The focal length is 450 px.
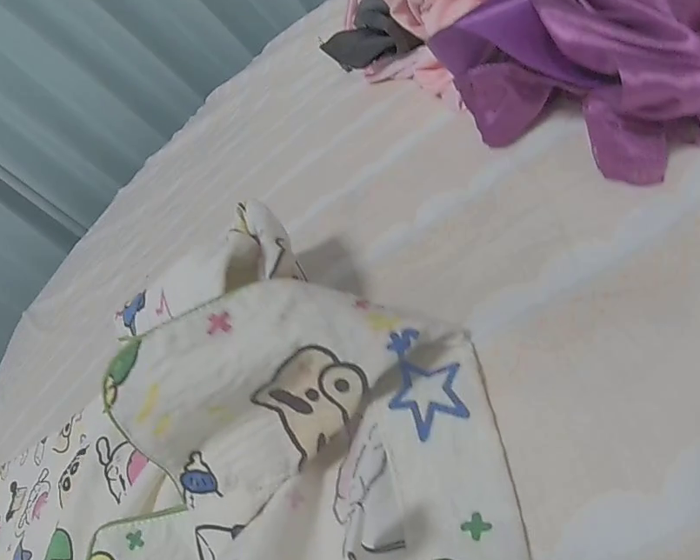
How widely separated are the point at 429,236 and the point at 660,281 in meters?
0.100

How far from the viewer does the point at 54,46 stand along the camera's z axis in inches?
45.94

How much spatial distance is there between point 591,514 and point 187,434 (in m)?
0.128

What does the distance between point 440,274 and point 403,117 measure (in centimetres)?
15.8

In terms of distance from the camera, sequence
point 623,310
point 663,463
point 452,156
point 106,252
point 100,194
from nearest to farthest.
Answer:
point 663,463 → point 623,310 → point 452,156 → point 106,252 → point 100,194

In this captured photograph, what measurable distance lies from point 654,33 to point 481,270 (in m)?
0.105

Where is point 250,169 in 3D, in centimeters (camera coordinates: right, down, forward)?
(-9.4, -10.8, 43.3)

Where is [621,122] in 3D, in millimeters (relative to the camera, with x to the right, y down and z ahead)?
(95, -60, 148)

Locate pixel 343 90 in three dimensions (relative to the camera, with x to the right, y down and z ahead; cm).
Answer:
(-0.5, -17.2, 41.0)

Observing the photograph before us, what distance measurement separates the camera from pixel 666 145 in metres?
0.151

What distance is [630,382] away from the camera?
10.6 cm

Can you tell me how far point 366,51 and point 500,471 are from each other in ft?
1.049

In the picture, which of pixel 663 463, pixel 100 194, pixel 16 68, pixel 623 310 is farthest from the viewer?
pixel 100 194

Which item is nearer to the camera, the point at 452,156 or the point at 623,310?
the point at 623,310

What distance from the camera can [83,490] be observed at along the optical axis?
0.211 metres

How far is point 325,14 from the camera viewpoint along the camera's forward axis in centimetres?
77.2

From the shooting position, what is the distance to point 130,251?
0.577m

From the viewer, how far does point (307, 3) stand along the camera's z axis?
50.56 inches

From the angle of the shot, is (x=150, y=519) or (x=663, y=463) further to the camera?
(x=150, y=519)

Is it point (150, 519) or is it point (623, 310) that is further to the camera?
point (150, 519)

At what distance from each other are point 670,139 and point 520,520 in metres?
0.149

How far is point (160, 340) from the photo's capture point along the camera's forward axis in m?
0.127

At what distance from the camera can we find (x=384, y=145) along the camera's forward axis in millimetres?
284
